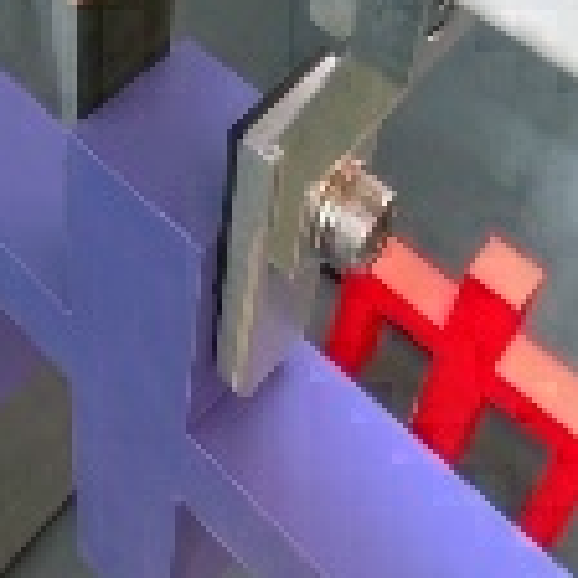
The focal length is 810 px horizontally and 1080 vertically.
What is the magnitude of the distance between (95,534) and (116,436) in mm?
38

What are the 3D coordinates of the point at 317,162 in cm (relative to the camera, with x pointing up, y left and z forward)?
(1.3, -0.4, 12.3)

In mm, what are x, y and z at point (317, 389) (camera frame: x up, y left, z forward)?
(-15, -5, 167)

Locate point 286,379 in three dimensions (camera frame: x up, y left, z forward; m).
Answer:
(-0.014, 0.001, 0.167)

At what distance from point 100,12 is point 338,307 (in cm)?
37.3

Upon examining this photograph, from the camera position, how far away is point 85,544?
208 mm

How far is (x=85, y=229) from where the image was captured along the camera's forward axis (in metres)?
0.149

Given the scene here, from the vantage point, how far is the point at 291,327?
0.151m

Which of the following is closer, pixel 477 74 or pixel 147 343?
pixel 147 343

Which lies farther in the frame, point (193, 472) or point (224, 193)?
point (193, 472)

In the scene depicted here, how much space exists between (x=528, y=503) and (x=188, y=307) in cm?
38.2

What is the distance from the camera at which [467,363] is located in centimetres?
46.3

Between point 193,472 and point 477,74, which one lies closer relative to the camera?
point 193,472

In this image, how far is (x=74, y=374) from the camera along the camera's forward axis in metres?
0.175

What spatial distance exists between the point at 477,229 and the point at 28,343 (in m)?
0.365

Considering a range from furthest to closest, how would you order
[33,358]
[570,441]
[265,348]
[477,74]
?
[477,74]
[570,441]
[33,358]
[265,348]

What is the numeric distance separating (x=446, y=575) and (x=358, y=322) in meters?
0.352

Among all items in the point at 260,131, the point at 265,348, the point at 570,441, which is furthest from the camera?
the point at 570,441

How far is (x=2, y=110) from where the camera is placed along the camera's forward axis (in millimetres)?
199

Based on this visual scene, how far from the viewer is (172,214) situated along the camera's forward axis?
0.135 m

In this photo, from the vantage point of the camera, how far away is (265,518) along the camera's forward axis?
14.8cm

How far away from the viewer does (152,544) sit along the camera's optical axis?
0.600ft
